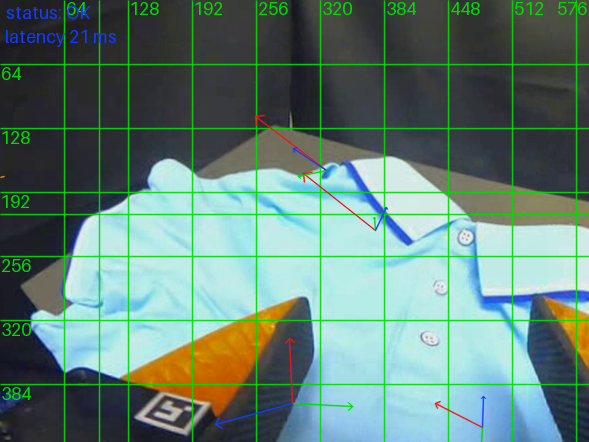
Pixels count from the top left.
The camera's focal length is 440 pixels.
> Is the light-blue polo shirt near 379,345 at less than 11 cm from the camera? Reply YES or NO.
NO
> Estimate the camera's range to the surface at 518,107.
Approx. 71.1 cm
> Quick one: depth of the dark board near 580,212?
Approx. 27.7 cm
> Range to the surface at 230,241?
Approx. 27.6 cm
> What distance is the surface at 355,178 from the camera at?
Approx. 30.1 cm
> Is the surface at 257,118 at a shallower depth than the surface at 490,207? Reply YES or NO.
NO
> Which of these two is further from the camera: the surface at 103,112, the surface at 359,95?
The surface at 359,95
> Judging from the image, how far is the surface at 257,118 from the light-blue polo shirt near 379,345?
Approx. 73.2 cm
